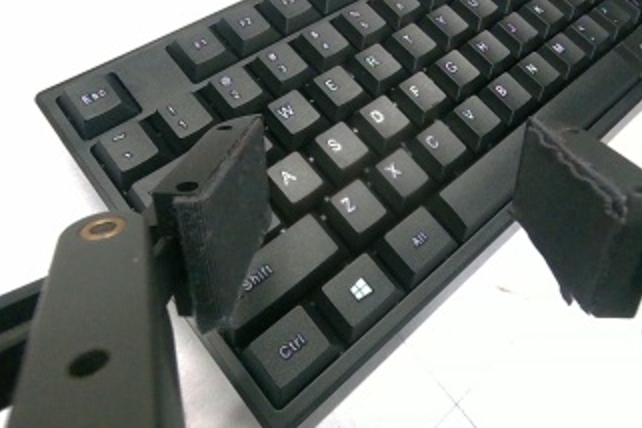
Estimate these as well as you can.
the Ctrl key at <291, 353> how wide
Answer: ~2.0 cm
